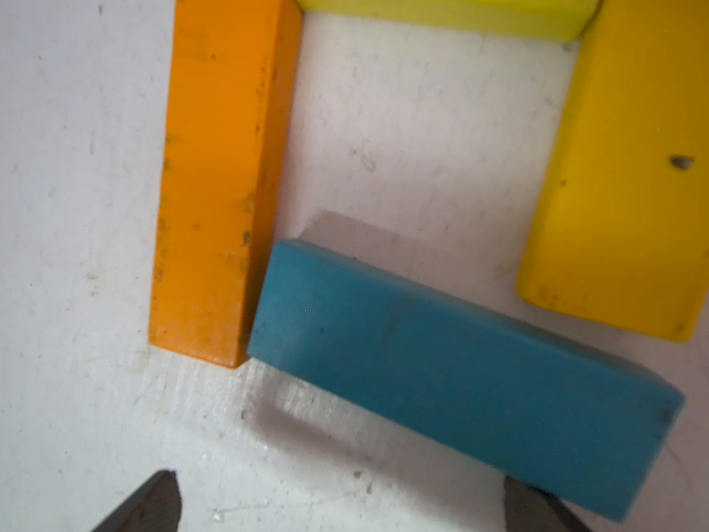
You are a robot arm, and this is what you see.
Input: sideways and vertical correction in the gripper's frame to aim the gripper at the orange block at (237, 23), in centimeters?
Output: Left: 2.8 centimeters, up: 9.8 centimeters.
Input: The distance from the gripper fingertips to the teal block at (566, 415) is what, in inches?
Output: 2.1 inches.
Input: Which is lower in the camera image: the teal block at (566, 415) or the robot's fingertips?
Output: The robot's fingertips.
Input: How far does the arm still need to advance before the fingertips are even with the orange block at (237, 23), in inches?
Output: 1.6 inches.
